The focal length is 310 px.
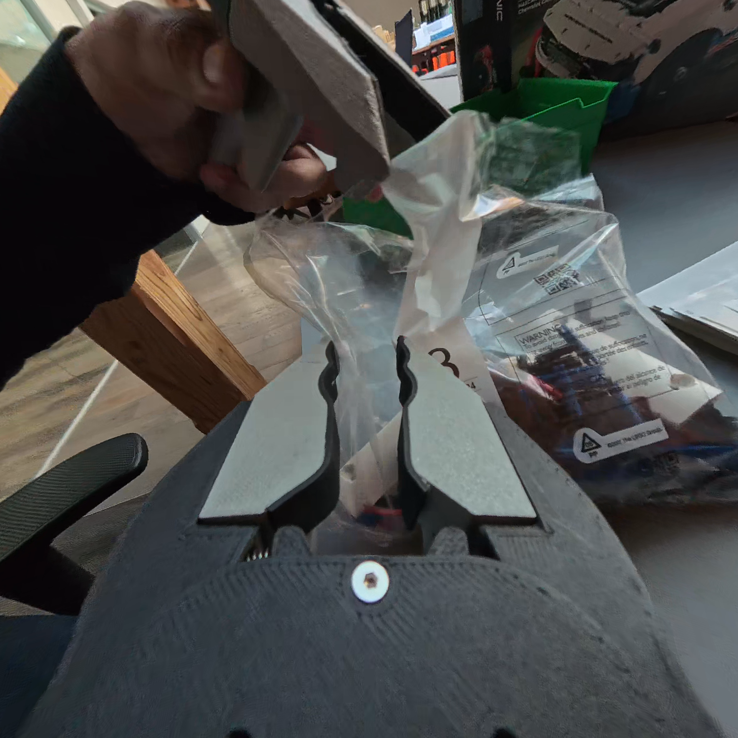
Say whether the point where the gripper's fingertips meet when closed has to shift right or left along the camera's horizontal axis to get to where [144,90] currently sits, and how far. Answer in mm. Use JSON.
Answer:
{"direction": "left", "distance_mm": 99}

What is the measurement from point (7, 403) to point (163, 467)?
2142mm

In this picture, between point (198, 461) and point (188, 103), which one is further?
point (188, 103)

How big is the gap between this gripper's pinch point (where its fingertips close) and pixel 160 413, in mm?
1829

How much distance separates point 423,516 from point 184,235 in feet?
16.863

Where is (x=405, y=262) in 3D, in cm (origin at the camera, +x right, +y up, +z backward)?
(1.8, 5.3, -15.6)

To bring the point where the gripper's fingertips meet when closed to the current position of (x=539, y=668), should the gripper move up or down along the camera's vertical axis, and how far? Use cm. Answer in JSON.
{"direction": "down", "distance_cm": 5.4}

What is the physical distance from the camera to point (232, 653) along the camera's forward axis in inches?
1.67

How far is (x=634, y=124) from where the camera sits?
1.381ft

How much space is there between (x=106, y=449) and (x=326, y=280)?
35.6 centimetres

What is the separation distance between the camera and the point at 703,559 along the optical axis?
5.24 inches

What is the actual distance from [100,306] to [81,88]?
659 mm

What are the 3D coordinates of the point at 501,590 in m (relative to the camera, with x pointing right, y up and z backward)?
(0.021, -0.035, -0.049)

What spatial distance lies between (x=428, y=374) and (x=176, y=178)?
19.0 centimetres

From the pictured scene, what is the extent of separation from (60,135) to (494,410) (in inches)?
9.34

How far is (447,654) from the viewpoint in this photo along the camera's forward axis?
4.2 cm

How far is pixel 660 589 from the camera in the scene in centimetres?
13.1

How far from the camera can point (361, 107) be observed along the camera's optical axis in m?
0.084

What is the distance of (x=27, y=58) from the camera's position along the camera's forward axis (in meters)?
2.566

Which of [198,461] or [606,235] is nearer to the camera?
[198,461]

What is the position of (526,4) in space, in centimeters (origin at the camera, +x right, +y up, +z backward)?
(19.5, 44.9, -38.2)

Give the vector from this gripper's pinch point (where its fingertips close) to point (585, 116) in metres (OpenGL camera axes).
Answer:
(0.214, 0.235, -0.152)

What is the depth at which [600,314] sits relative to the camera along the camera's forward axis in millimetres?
147

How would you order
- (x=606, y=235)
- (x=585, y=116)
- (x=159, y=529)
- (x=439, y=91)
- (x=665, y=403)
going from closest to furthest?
(x=159, y=529) < (x=665, y=403) < (x=606, y=235) < (x=585, y=116) < (x=439, y=91)

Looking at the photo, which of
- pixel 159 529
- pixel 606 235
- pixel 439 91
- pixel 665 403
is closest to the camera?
pixel 159 529

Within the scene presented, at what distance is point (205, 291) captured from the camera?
262.6cm

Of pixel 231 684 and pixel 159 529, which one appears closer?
pixel 231 684
